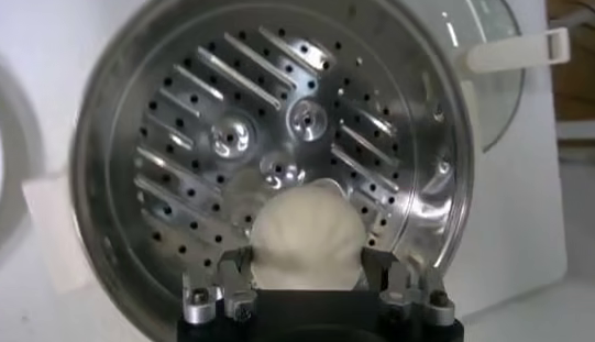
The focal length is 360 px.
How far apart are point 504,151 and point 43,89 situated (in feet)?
2.143

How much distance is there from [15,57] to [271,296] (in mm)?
410

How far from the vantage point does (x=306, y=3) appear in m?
0.299

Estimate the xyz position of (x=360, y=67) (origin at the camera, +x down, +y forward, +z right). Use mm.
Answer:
(-97, 339, 59)

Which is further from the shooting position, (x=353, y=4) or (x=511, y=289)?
(x=511, y=289)

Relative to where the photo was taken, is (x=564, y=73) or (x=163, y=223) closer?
(x=163, y=223)

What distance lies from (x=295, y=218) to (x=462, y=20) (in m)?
0.484

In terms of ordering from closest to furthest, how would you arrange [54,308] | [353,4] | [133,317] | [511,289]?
[133,317]
[353,4]
[54,308]
[511,289]

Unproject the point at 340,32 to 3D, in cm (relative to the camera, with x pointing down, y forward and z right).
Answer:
(-12.6, 32.6, 3.9)

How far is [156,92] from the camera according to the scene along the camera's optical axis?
292 millimetres

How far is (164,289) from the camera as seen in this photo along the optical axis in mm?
279

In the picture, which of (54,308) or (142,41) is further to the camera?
(54,308)

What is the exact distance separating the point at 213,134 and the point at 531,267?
598 mm

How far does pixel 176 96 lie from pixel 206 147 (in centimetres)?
4.9

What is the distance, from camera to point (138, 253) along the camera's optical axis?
278 millimetres

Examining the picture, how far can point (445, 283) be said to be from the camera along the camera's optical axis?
0.567m

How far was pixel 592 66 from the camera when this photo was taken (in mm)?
1447

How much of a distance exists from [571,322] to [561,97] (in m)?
1.222

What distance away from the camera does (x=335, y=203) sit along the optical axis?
0.777 ft

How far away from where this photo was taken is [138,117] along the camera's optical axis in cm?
28.8

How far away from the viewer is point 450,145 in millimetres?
314

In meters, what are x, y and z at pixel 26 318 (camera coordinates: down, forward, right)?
(0.168, 0.401, -0.309)

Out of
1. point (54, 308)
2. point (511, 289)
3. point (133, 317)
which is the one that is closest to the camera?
point (133, 317)
